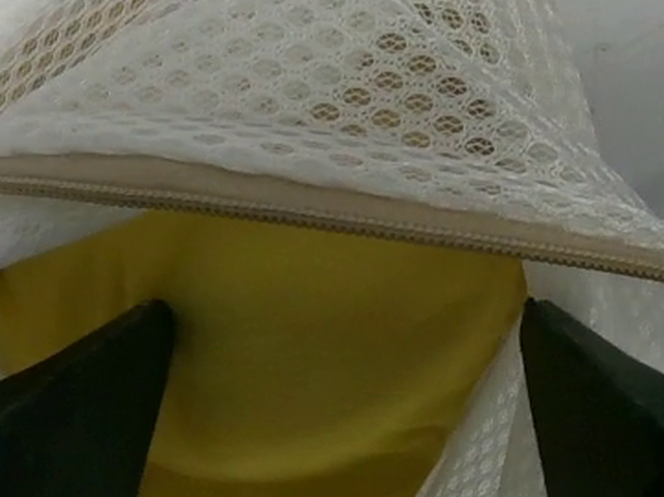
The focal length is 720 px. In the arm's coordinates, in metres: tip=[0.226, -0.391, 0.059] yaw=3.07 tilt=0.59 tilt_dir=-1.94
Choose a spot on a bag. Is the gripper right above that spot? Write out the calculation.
Bag: at (359, 72)
Where the gripper would land: (346, 289)
Error right in the picture ~ -0.004 m
Error up in the picture ~ 0.053 m
Picture right, in the arm's axes = (cos(yaw), sin(yaw)) = (cos(3.07), sin(3.07)) = (-0.997, 0.072)
Picture up, in the arm's axes = (-sin(yaw), cos(yaw)) = (-0.072, -0.997)
Move = error right * picture right + error up * picture up = -0.004 * (-0.997, 0.072) + 0.053 * (-0.072, -0.997) = (0.000, -0.053) m
Target = tip + move = (0.226, -0.391) + (0.000, -0.053) = (0.226, -0.444) m
Distance to move = sqrt(0.000**2 + (-0.053)**2) = 0.053 m
Lined up (within 0.02 m)? 0.053 >= 0.02, so no
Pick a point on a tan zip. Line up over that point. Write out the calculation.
Tan zip: at (111, 179)
Where the gripper would land: (346, 289)
Error right in the picture ~ -0.039 m
Error up in the picture ~ 0.039 m
Picture right, in the arm's axes = (cos(yaw), sin(yaw)) = (cos(3.07), sin(3.07)) = (-0.997, 0.072)
Picture up, in the arm's axes = (-sin(yaw), cos(yaw)) = (-0.072, -0.997)
Move = error right * picture right + error up * picture up = -0.039 * (-0.997, 0.072) + 0.039 * (-0.072, -0.997) = (0.036, -0.042) m
Target = tip + move = (0.226, -0.391) + (0.036, -0.042) = (0.262, -0.433) m
Distance to move = sqrt(0.036**2 + (-0.042)**2) = 0.055 m
Lined up before the move (within 0.02 m)? 0.055 >= 0.02, so no
